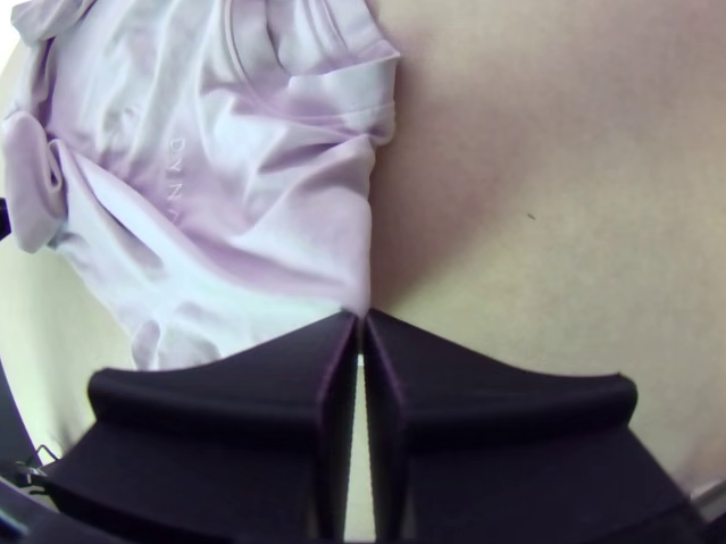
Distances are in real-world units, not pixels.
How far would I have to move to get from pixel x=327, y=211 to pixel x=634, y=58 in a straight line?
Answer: ~14.9 cm
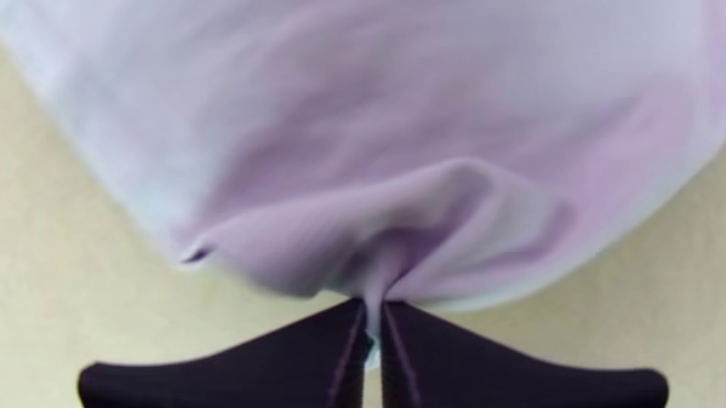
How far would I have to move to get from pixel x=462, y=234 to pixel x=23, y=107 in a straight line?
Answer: ~15.3 cm
